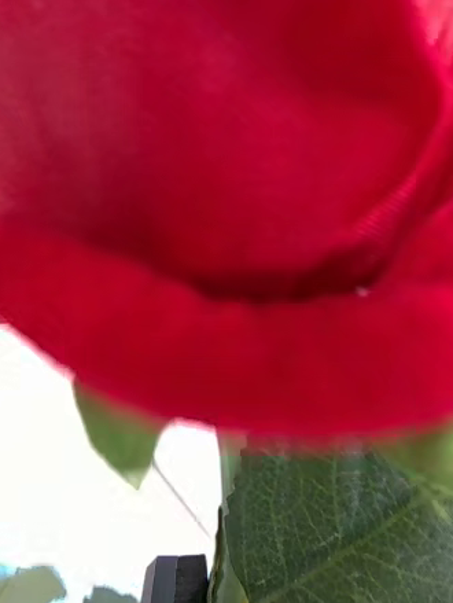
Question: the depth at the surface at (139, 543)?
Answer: The camera is 0.553 metres from the surface at (139, 543).

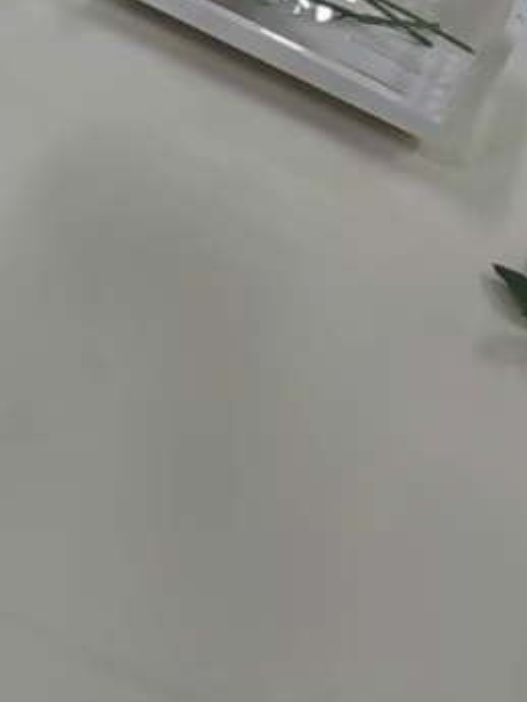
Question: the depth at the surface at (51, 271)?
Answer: The camera is 0.507 metres from the surface at (51, 271).

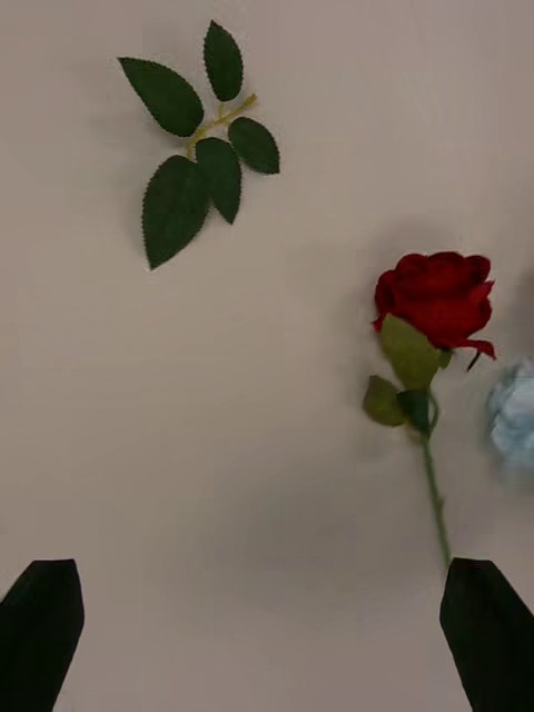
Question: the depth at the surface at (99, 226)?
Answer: The camera is 0.297 metres from the surface at (99, 226).

